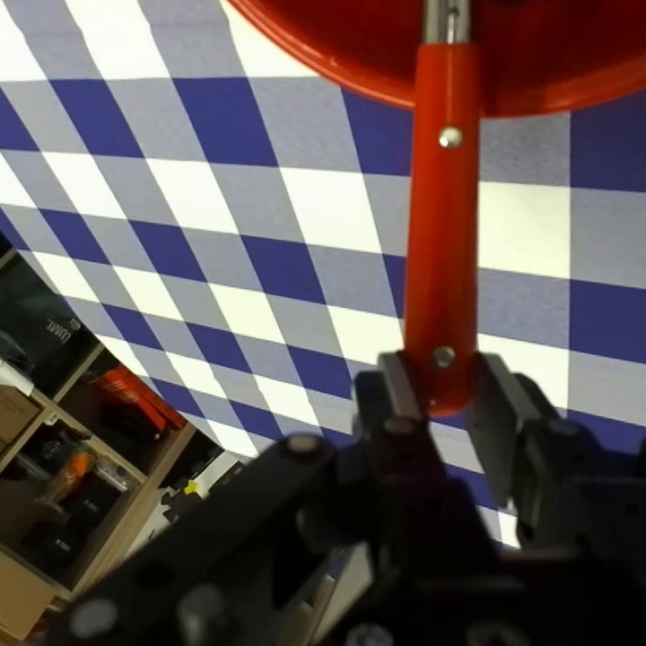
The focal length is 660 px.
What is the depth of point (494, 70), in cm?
16.1
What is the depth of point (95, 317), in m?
0.507
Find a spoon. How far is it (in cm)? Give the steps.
Position in the image: (442, 224)
Edge pixels: (410, 206), (477, 209)
Size in the image = sqrt((477 - 410)^2 + (209 - 206)^2) = 67 px
Actual size: about 1.6 cm
Distance = focal length * actual size / size in the image = 660 * 1.6 / 67 = 15.8 cm
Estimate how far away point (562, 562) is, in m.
0.098
